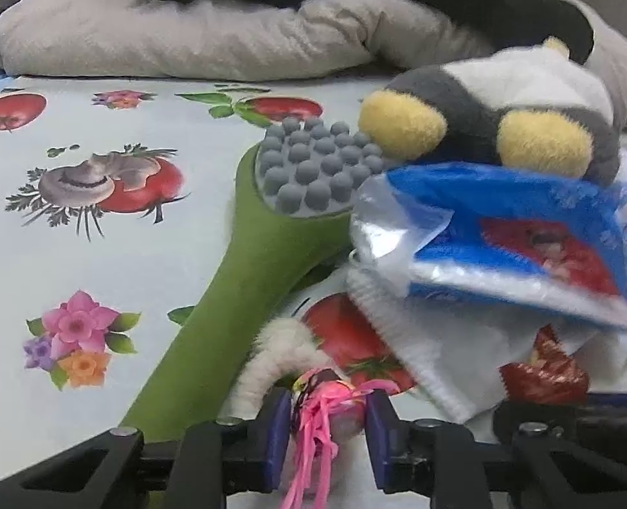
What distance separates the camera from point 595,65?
554 millimetres

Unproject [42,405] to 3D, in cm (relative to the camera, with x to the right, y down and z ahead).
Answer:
(-12.1, 6.5, 18.1)

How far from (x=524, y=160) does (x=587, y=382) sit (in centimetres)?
13.0

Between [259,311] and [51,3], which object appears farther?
[51,3]

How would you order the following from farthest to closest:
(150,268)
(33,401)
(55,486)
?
(150,268), (33,401), (55,486)

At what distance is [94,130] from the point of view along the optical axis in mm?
348

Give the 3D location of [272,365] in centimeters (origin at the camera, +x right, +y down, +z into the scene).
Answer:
(-1.7, 4.6, 19.9)

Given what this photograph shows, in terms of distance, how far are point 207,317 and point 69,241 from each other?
0.391 ft

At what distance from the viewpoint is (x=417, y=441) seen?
10.1cm

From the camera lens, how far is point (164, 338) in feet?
0.734

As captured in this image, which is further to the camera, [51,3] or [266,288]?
[51,3]

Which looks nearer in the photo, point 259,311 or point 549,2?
point 259,311

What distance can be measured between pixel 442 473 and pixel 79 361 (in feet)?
0.601

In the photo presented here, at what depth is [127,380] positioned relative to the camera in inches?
7.95

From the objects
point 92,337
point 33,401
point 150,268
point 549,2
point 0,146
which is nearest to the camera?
point 33,401

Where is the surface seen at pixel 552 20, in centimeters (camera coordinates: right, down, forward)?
(27.1, -27.6, 45.9)

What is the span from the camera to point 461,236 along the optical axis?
23.5cm

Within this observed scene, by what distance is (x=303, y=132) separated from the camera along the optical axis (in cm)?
29.3

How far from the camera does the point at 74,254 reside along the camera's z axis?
9.93 inches

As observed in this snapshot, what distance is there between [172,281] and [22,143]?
0.198 metres

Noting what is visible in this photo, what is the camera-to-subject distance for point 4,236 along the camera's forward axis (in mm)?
251

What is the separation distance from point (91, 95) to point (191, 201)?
0.611 ft

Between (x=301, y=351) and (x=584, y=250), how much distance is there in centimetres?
15.6
